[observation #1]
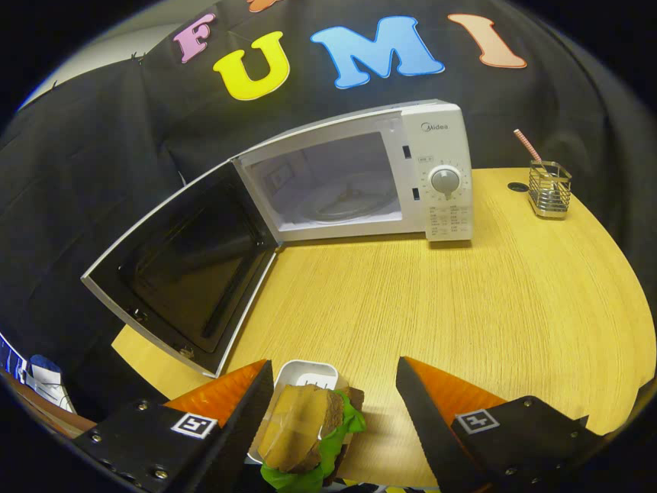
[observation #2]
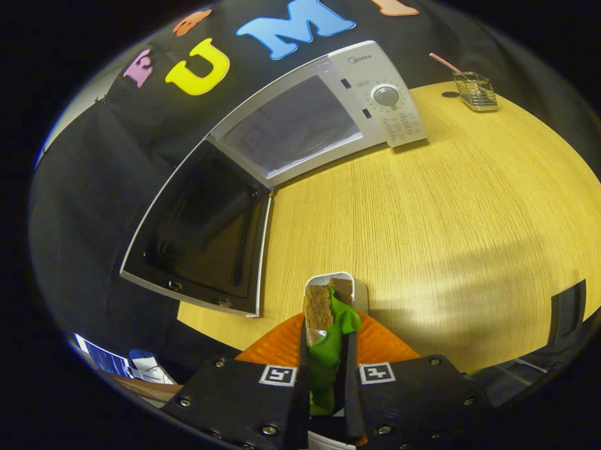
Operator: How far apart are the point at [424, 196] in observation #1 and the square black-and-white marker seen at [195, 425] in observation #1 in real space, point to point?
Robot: About 0.357 m.
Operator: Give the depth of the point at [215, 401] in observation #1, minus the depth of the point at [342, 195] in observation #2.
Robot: -0.274 m.
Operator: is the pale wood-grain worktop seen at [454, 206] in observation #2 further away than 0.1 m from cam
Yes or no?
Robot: Yes.
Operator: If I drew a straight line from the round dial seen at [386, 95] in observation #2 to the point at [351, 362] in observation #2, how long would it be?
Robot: About 0.345 m.
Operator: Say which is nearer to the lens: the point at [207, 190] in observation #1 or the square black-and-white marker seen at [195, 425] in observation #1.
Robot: The square black-and-white marker seen at [195, 425] in observation #1.
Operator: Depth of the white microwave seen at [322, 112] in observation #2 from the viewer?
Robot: About 0.329 m.
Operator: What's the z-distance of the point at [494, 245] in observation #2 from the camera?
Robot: About 0.152 m.
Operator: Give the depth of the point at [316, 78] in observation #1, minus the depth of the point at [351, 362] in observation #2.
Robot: 0.551 m.
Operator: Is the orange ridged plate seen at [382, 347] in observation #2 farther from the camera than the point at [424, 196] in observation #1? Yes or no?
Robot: No.
